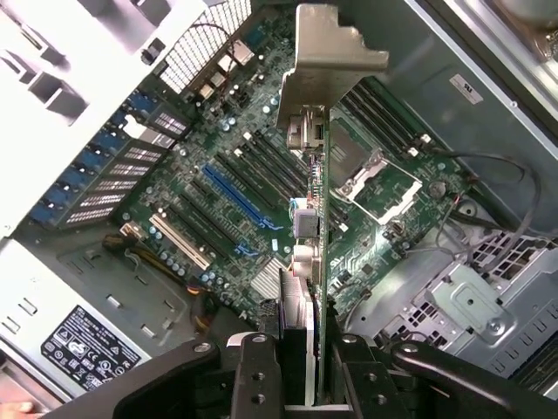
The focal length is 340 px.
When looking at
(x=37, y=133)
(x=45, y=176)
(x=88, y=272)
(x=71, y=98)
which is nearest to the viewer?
(x=45, y=176)

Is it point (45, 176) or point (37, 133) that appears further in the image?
point (37, 133)

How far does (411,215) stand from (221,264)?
0.232 metres

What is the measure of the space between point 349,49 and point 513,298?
0.349m

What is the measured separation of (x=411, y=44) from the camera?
29.5 cm

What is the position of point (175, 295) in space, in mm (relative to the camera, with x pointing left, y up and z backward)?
(113, -90, -378)

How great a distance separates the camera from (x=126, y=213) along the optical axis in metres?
0.398

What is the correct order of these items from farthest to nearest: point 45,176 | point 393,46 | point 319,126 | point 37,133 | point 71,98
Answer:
1. point 37,133
2. point 71,98
3. point 393,46
4. point 45,176
5. point 319,126

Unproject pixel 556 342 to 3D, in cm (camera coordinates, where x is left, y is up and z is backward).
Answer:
(-27.6, -12.7, -33.6)

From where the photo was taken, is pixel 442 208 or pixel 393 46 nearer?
pixel 393 46

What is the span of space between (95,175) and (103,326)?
0.123 m

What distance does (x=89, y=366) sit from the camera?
0.265m

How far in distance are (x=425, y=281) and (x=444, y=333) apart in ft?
0.264

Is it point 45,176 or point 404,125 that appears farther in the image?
point 404,125

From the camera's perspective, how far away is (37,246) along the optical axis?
10.56 inches

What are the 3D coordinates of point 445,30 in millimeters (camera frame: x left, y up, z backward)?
(-119, 131, -243)

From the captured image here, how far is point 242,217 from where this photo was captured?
400 mm

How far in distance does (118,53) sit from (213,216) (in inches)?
8.67

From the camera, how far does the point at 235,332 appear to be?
1.161 feet

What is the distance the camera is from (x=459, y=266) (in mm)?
327

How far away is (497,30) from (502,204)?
0.211 m

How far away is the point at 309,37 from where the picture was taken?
0.087 metres

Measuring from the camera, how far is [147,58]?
9.34 inches
